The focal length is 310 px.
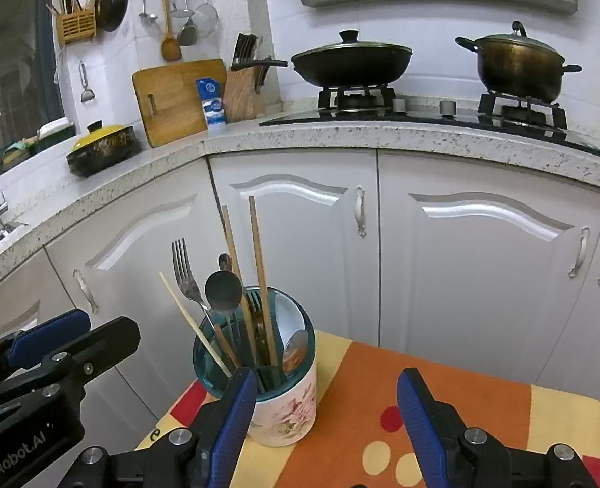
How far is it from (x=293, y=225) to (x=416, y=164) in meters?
0.332

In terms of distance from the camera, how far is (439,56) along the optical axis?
83.8 centimetres

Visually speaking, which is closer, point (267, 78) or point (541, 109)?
point (541, 109)

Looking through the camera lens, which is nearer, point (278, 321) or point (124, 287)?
point (278, 321)

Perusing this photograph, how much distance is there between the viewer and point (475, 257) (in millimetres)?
540

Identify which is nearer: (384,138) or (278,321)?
(278,321)

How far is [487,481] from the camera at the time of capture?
0.157 feet

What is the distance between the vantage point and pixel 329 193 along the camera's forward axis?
0.656 meters

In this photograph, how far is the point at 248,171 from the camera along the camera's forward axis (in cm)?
74.0

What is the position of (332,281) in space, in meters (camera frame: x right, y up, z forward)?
(0.080, -0.094, 0.775)

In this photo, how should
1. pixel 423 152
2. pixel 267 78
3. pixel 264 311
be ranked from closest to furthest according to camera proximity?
pixel 264 311, pixel 423 152, pixel 267 78

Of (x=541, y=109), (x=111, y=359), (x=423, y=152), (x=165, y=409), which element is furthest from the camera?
(x=165, y=409)

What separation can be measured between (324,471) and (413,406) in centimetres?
24.7

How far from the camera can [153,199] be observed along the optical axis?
66.9cm

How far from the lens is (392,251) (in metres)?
0.640

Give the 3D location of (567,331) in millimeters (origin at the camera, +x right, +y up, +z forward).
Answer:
(569, -159, 469)

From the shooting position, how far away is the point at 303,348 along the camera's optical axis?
0.257 metres

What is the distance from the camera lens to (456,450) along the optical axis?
0.206ft

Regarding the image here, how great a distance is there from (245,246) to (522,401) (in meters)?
0.763

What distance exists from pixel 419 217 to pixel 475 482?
0.568 m

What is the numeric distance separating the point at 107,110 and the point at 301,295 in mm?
1013

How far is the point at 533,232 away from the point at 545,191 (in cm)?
8.3

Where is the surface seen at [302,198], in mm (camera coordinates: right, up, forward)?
(4, 102, 702)
